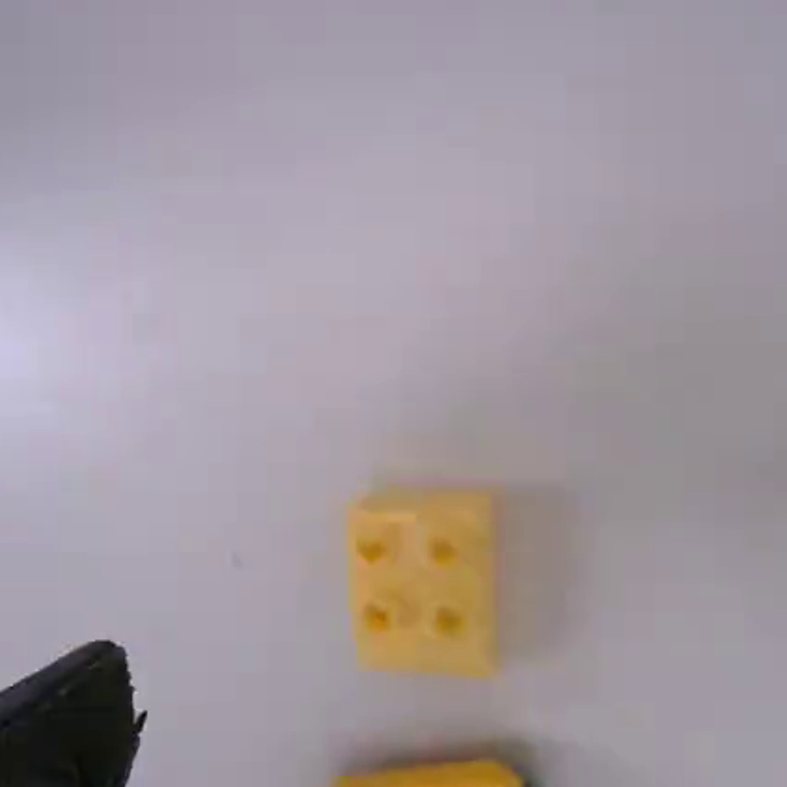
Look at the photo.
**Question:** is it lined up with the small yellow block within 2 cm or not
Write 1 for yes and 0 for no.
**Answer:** 0

